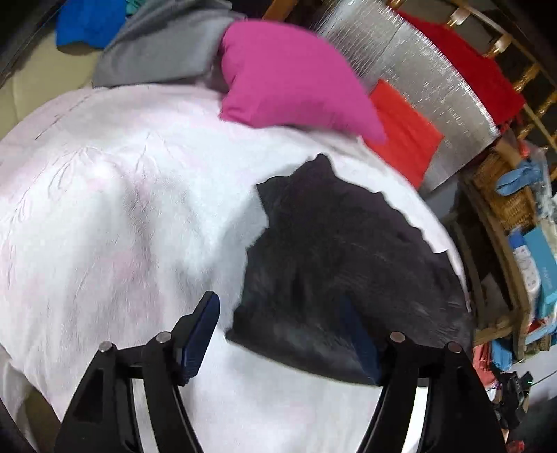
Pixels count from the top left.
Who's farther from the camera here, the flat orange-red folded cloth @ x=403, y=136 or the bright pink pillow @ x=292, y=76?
the flat orange-red folded cloth
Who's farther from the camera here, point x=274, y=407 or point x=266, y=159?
point x=266, y=159
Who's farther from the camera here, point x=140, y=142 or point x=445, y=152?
point x=445, y=152
